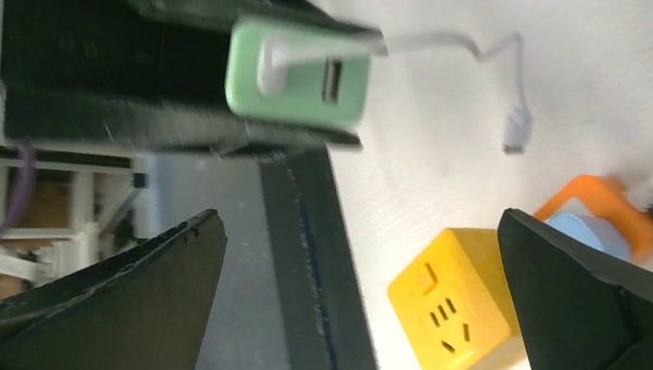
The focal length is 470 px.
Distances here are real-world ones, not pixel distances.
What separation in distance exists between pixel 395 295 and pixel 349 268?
0.167 meters

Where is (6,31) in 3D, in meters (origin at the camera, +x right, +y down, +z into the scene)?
(-0.115, -0.056, 0.177)

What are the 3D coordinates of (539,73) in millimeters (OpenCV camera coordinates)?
(136, -71, 286)

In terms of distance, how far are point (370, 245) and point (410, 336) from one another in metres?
0.160

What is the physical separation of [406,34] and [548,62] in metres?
0.133

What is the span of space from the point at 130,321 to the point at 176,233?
0.030 m

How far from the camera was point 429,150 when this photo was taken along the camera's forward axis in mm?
356

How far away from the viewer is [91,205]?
263.7 cm

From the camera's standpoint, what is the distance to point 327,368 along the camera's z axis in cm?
43.4

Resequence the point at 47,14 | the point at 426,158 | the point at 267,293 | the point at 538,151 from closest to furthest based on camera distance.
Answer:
the point at 47,14
the point at 538,151
the point at 426,158
the point at 267,293

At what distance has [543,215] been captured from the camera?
0.823 feet

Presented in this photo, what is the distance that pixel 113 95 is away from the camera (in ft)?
0.626

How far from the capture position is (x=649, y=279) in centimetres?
8.5

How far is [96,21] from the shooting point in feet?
0.593

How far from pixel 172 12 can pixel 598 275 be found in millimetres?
157

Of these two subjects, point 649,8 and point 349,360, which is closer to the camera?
point 649,8

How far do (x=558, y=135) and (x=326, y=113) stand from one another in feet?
0.623

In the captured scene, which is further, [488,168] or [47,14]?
[488,168]

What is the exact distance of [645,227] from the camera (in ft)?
0.717

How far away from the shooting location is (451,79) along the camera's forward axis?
342 millimetres

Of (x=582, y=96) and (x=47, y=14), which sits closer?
(x=47, y=14)

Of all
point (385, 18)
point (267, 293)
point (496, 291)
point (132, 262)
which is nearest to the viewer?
point (132, 262)

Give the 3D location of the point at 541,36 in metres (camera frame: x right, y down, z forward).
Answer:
(0.138, -0.095, 0.287)
